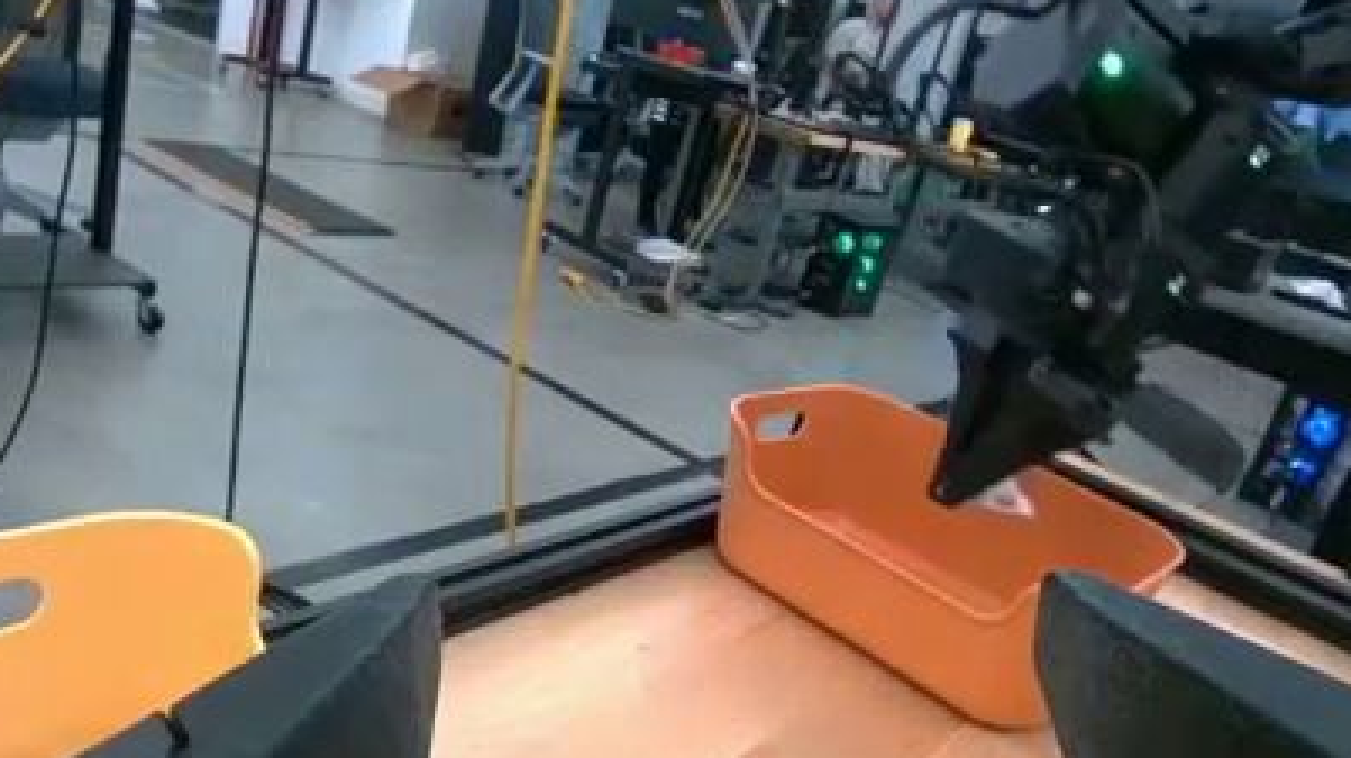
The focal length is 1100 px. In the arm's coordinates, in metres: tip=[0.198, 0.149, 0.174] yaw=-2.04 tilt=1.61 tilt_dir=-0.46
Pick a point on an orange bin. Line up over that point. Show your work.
Orange bin: at (955, 638)
Going straight down, the gripper lands: below the picture
Gap right in the picture ≈ 0.159 m
Gap up in the picture ≈ 0.308 m
Picture right, in the arm's axes = (cos(yaw), sin(yaw)) = (cos(-2.04), sin(-2.04)) = (-0.452, -0.892)
Picture up, in the arm's axes = (-sin(yaw), cos(yaw)) = (0.892, -0.452)
Move = gap right × picture right + gap up × picture up = 0.159 × (-0.452, -0.892) + 0.308 × (0.892, -0.452) = (0.203, -0.281) m
Goal = tip + move = (0.198, 0.149) + (0.203, -0.281) = (0.401, -0.132) m
Length of the move = √(0.203² + (-0.281)²) = 0.347 m
Lined up before moving (within 0.02 m)? 0.347 ≥ 0.02, so no
